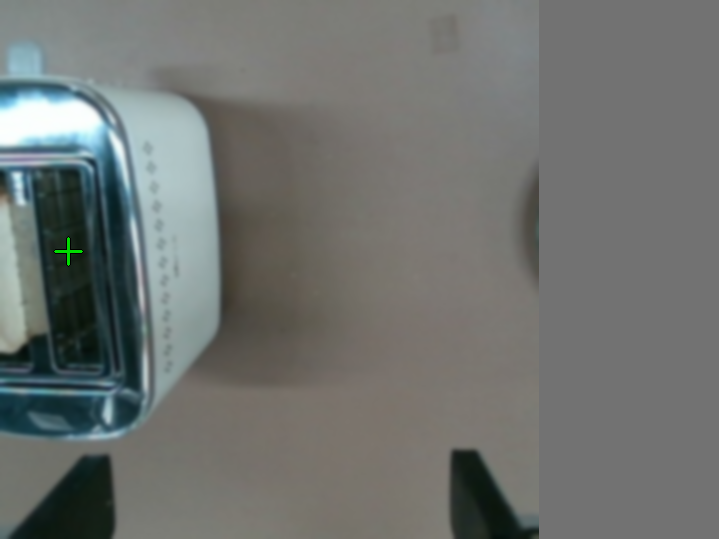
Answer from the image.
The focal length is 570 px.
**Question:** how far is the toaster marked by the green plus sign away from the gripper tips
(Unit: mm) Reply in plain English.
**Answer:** Something like 282 mm.

